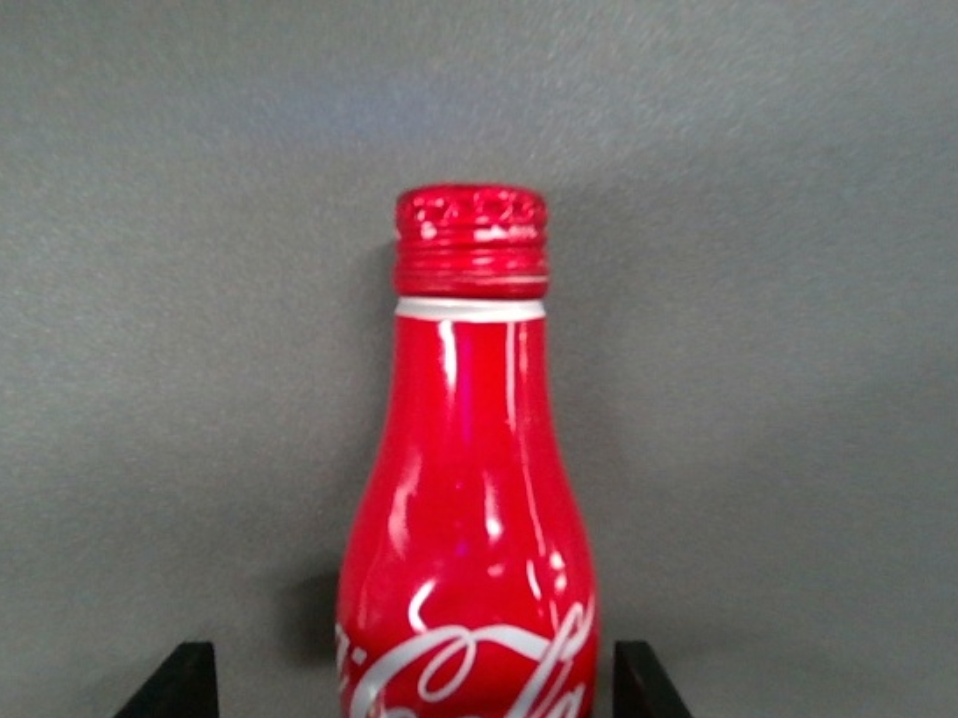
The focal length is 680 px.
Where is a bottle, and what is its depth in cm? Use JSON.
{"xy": [467, 606], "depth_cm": 10.6}
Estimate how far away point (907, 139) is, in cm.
14.6
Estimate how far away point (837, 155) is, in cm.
14.6
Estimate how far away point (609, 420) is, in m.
0.16
